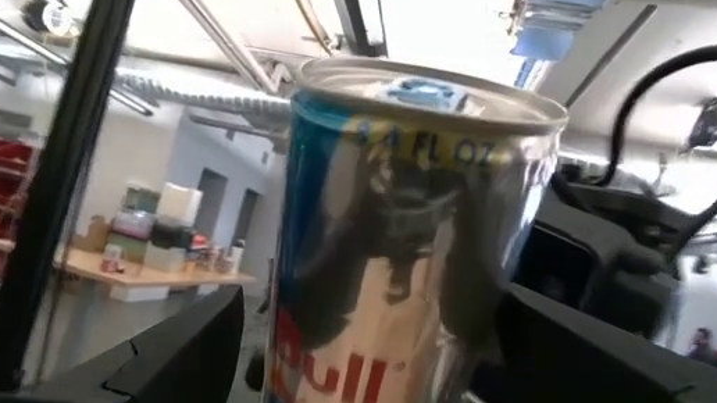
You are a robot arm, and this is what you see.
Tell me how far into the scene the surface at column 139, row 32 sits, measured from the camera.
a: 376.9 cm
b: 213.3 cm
a

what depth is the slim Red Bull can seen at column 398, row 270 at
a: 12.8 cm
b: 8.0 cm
b

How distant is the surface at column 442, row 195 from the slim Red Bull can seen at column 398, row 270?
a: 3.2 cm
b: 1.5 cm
b

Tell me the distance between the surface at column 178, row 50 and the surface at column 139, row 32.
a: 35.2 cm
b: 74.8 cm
a

